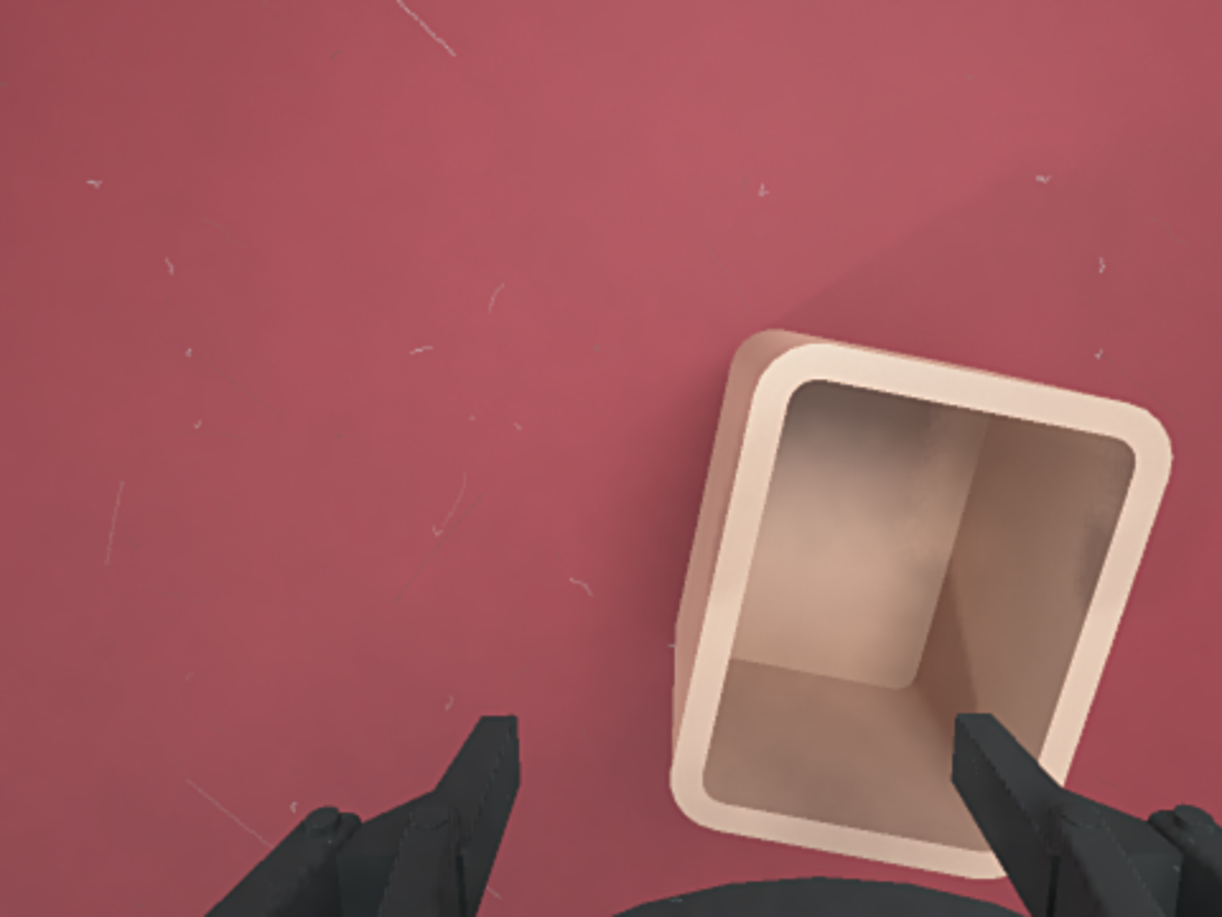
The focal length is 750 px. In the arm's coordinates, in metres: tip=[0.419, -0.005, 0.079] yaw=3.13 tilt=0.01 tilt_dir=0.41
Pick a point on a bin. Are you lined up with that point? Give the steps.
Bin: pixel (897, 592)
Spot straight below the gripper: (725, 659)
Error right in the image ~ 0.060 m
Error up in the image ~ -0.015 m, ignoring height (the point only appears above the landing spot because of the viewpoint)
Image right, in the arm's axes = (cos(yaw), sin(yaw)) = (cos(3.13), sin(3.13)) = (-1.000, 0.012)
Image up, in the arm's axes = (-sin(yaw), cos(yaw)) = (-0.012, -1.000)
Move = error right * image right + error up * image up = 0.060 * (-1.000, 0.012) + (-0.015) * (-0.012, -1.000) = (-0.060, 0.016) m
Target = tip + move = (0.419, -0.005) + (-0.060, 0.016) = (0.359, 0.011) m
Length of the move = sqrt((-0.060)**2 + 0.016**2) = 0.062 m
Lined up (within 0.02 m)? 0.062 >= 0.02, so no
